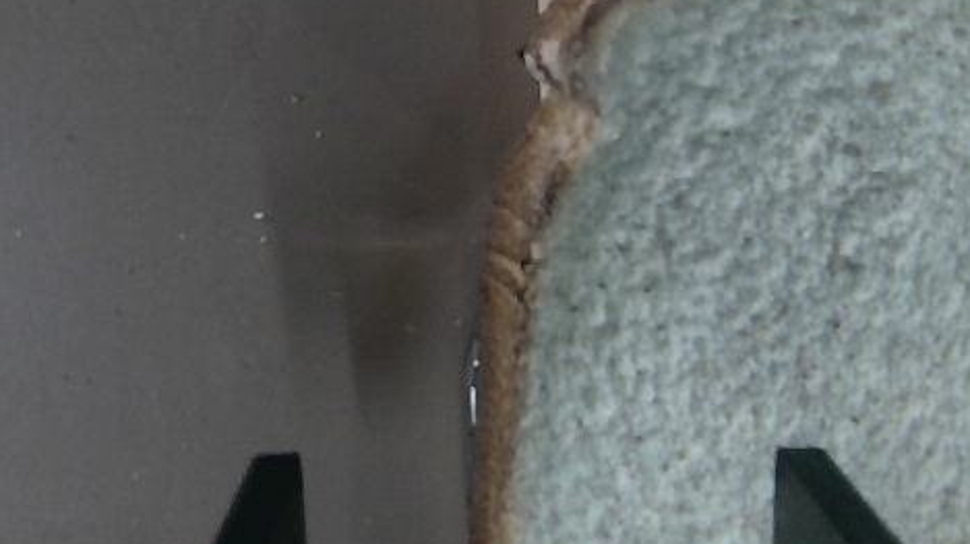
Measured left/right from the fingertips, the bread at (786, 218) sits 4.1 cm to the right.
